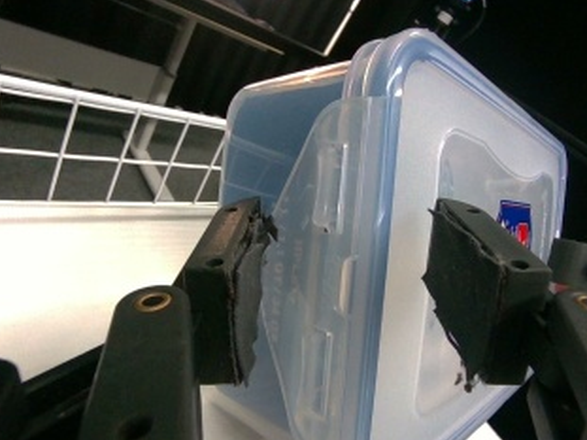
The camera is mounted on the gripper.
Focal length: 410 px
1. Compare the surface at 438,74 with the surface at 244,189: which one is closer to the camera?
the surface at 438,74
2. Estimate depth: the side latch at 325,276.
10.1 centimeters
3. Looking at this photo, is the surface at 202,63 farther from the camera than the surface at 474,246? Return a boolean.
true
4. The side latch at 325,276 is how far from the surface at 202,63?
207.4 centimeters
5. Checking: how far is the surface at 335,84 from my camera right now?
10.3 centimeters
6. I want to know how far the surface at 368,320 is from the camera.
9.5 centimeters
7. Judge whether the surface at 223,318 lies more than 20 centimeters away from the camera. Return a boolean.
false
